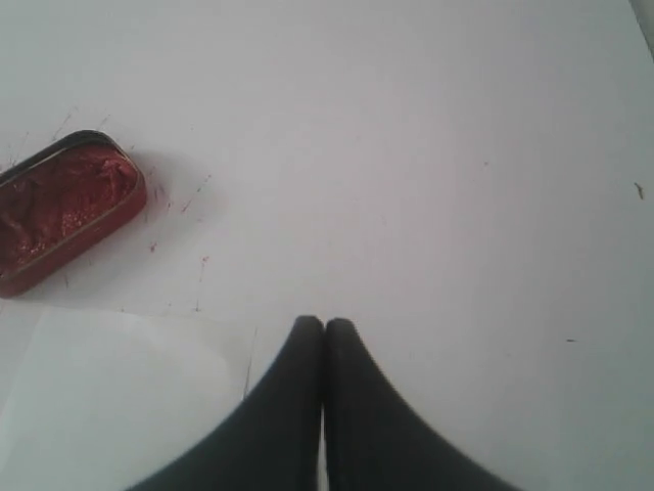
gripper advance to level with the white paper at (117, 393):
153mm
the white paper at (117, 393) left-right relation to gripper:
Left
